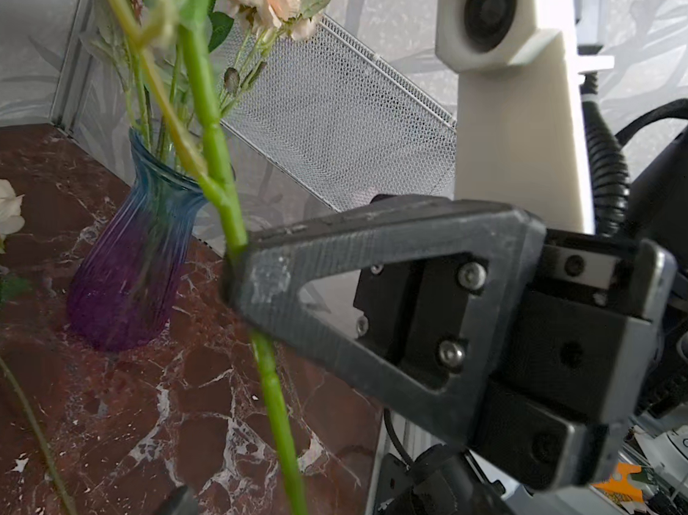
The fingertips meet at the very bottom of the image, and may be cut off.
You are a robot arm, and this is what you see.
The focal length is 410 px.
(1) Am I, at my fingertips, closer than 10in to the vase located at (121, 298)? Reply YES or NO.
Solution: NO
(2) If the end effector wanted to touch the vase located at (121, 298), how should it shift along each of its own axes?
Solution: 8.4in to the left; 4.9in down; 12.1in forward
